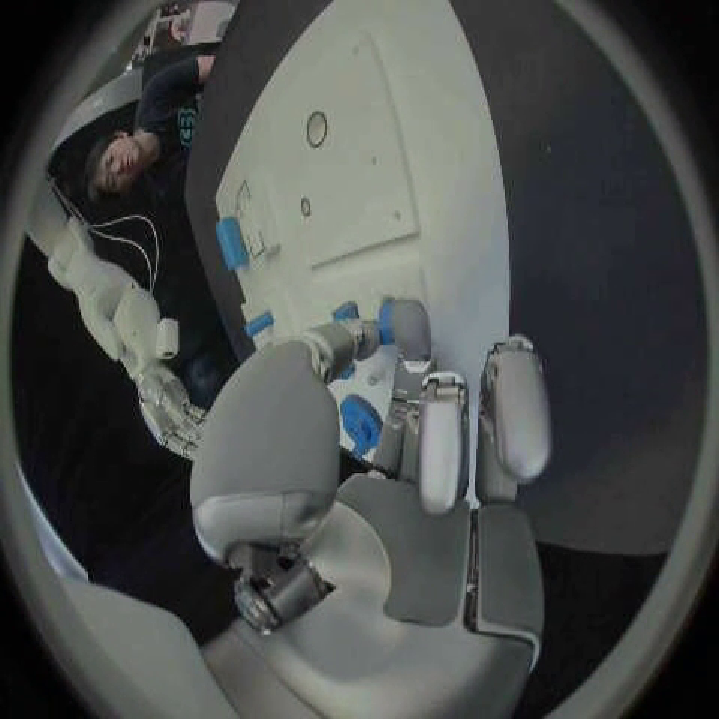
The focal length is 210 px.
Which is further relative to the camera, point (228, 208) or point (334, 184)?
point (228, 208)

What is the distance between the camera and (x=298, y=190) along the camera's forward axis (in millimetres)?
143

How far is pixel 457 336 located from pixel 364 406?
0.383ft

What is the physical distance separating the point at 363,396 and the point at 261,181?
0.207 metres

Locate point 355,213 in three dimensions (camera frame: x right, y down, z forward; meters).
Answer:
(-0.005, -0.080, 0.125)

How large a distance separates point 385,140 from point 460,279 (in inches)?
3.13

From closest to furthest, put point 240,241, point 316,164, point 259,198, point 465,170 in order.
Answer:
point 465,170, point 316,164, point 259,198, point 240,241

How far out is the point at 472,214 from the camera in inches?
3.55

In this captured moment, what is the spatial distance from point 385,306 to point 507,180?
0.308 ft

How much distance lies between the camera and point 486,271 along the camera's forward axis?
0.099m

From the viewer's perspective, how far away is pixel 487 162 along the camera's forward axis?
0.073 meters

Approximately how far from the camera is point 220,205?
0.250 metres

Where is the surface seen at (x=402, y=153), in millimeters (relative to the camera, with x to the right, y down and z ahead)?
(22, -94, 92)

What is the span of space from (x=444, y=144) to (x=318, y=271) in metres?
0.128

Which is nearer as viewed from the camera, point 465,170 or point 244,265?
point 465,170

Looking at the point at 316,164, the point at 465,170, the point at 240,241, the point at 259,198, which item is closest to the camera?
the point at 465,170

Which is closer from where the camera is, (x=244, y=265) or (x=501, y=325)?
(x=501, y=325)

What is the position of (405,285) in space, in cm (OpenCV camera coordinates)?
(2.8, -4.1, 13.2)

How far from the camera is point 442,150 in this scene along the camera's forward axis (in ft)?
0.270

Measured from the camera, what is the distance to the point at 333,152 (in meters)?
0.111

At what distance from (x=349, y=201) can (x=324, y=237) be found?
0.035m

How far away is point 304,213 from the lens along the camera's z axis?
15.0 cm

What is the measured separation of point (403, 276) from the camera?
0.428 ft
